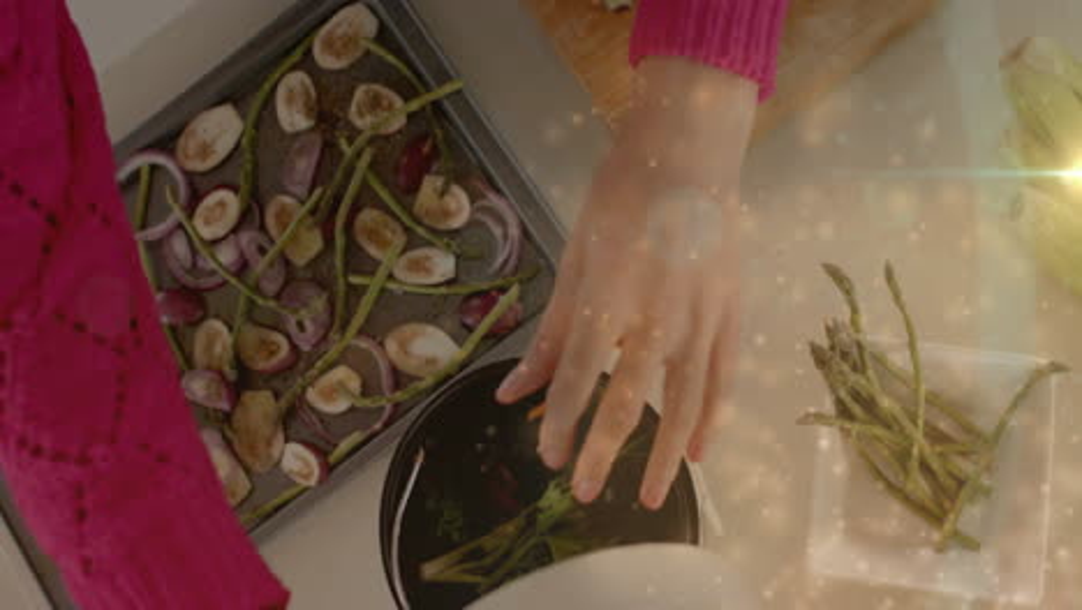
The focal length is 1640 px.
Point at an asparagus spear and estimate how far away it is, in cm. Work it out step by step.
Pixel: (916, 370)
Edge pixels: (893, 266), (914, 484)
Size in pixels = √((914 − 893)² + (484 − 266)²) = 219 px
Actual size ≈ 10.4 cm
Distance from the camera = focal length × actual size ÷ size in pixels = 1640 × 10.4 ÷ 219 = 77.9 cm
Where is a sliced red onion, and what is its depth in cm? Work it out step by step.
Pixel: (382, 377)
Edge pixels: (371, 338), (389, 421)
Size in pixels = √((389 − 371)² + (421 − 338)²) = 85 px
Actual size ≈ 4.2 cm
Distance from the camera = focal length × actual size ÷ size in pixels = 1640 × 4.2 ÷ 85 = 81.0 cm
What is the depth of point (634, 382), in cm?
65.5
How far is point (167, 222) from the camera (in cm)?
82.7
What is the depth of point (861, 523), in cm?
80.2
